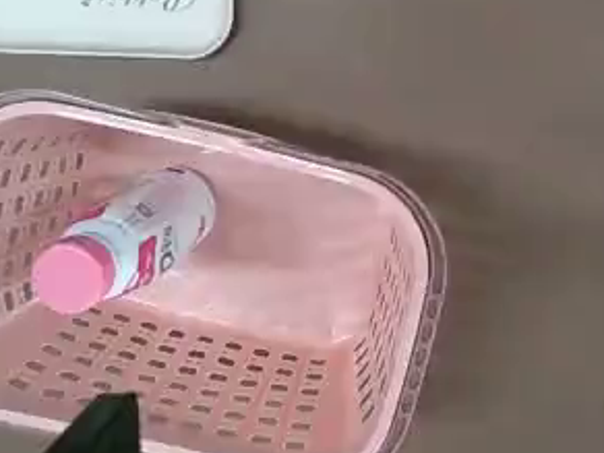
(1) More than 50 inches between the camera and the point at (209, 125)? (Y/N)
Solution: N
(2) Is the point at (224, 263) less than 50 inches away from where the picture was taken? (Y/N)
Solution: Y
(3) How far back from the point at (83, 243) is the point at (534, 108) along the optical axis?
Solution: 5.8 inches
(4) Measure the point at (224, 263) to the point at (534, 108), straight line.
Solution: 10.6 inches
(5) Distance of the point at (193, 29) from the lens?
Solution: 24.2 inches
